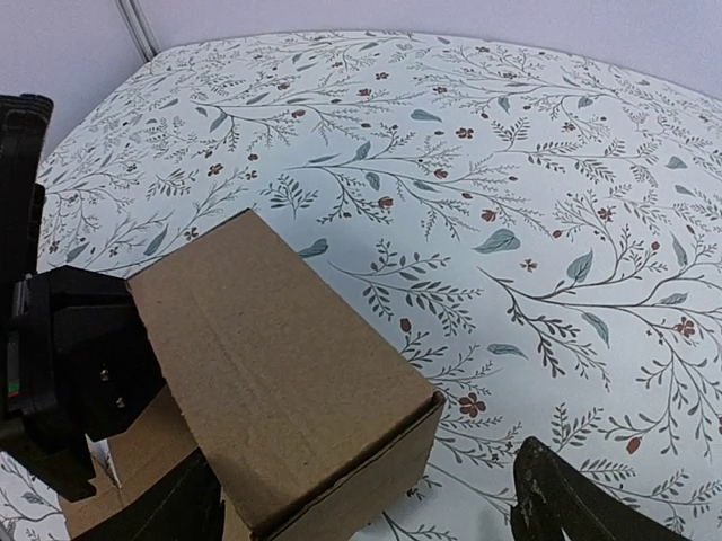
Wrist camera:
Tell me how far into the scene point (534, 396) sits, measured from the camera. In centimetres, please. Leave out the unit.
19.3
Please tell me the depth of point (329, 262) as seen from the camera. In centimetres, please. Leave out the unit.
26.3
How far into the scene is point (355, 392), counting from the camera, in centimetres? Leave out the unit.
9.7
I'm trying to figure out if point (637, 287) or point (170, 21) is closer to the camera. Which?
point (637, 287)
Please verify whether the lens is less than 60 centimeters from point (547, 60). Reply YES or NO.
YES
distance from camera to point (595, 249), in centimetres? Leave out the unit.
23.9
